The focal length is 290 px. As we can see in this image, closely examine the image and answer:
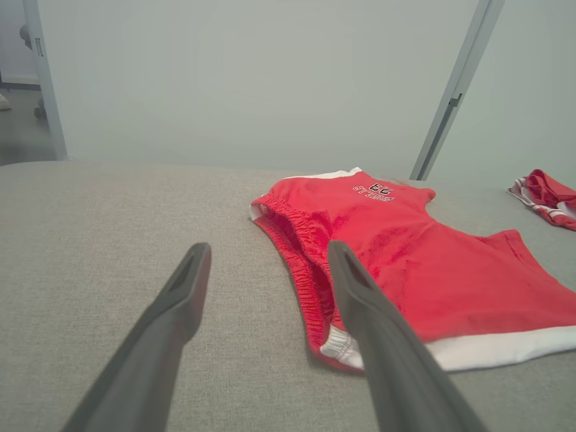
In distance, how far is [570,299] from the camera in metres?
0.29

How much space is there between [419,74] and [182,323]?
2.820ft

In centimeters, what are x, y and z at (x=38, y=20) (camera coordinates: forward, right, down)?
(56.1, -50.2, -39.6)

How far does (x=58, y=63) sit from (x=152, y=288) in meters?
0.66

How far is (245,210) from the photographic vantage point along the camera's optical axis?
13.71 inches

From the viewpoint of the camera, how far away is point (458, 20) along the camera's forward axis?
0.71 metres

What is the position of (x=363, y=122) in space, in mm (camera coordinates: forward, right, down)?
(795, 198, -246)

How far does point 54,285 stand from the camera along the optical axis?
21.6 cm

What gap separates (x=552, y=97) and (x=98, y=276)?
3.808 ft

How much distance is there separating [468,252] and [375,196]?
146mm

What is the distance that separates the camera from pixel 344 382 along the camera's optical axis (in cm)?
19.9

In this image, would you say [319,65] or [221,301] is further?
[319,65]

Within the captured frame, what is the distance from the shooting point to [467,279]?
297 millimetres

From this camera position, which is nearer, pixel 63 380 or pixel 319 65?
pixel 63 380

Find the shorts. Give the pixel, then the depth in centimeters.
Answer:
[418,264], 30.7 centimeters

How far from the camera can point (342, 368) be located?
0.20 m

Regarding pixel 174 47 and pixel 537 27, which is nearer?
pixel 174 47

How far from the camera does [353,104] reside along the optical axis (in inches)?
30.19
